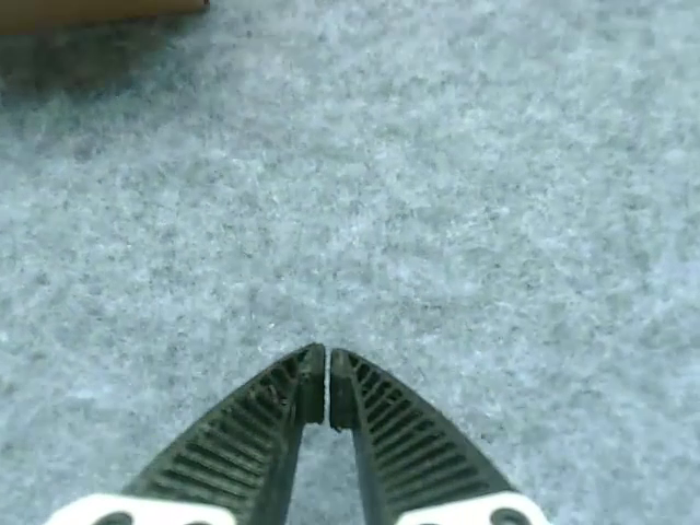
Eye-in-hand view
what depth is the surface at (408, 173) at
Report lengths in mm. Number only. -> 146
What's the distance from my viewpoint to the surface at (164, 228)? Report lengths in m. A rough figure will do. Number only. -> 0.15
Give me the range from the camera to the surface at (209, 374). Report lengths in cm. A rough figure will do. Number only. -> 14
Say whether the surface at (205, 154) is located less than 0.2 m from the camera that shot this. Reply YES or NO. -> YES
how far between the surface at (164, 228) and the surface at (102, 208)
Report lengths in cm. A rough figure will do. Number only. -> 2
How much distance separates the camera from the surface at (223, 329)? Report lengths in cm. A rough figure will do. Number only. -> 15
